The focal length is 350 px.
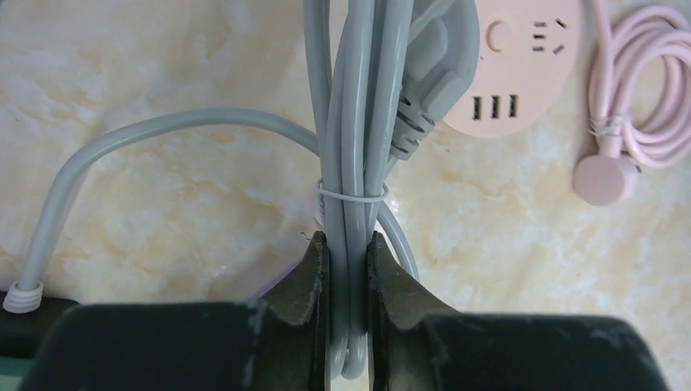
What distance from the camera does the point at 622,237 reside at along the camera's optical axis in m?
0.29

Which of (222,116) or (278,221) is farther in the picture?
(278,221)

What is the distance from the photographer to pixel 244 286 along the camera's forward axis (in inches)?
8.37

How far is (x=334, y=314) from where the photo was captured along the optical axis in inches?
4.90

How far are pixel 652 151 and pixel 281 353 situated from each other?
30.7 cm

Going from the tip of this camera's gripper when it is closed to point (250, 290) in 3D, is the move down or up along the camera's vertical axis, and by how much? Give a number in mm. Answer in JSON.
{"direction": "down", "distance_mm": 39}

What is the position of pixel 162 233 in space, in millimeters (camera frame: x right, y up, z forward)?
(-104, -21, 193)

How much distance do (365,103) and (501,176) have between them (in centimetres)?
17.1

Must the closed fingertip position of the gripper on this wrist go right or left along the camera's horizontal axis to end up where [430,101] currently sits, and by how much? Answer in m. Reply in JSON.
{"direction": "right", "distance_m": 0.025}

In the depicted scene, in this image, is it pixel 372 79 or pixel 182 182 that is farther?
pixel 182 182

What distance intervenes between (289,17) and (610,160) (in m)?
0.23

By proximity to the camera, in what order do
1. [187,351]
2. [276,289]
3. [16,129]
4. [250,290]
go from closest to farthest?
[187,351] < [276,289] < [16,129] < [250,290]

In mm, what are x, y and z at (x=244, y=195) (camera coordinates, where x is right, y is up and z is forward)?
(-61, 0, 199)

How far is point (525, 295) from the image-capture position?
0.28m

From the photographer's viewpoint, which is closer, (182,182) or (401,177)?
(182,182)

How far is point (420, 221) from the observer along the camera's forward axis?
0.23 m

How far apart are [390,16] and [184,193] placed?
0.481 feet

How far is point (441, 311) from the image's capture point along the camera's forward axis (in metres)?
0.07

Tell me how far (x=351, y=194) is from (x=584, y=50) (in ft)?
0.73

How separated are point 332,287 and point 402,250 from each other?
107 mm

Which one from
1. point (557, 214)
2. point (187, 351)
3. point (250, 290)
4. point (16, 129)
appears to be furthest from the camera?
point (557, 214)

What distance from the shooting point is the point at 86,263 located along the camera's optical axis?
186mm

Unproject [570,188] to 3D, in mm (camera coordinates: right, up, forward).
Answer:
(166, 5, 264)

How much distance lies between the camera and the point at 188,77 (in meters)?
0.18

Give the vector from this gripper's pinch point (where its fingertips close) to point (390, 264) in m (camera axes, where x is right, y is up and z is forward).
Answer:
(0.012, -0.001, -0.043)

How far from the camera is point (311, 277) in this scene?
96 mm

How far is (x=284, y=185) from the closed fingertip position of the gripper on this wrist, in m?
0.07
